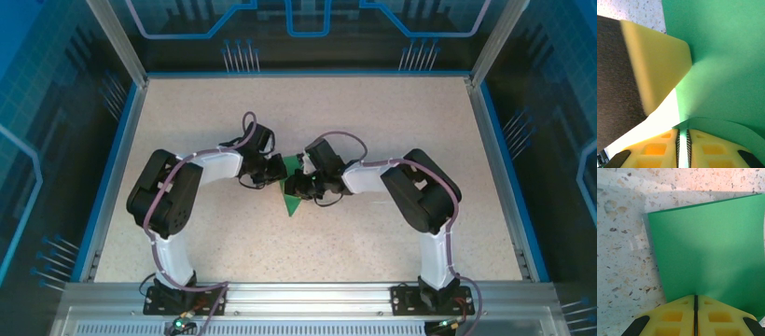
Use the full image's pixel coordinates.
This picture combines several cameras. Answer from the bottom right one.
left or right of the jaws: the sheet near (712, 248)
Right.

Work out how far the sheet near (712, 248) is from the camera's viewpoint. Roughly is fine.
0.09 meters.

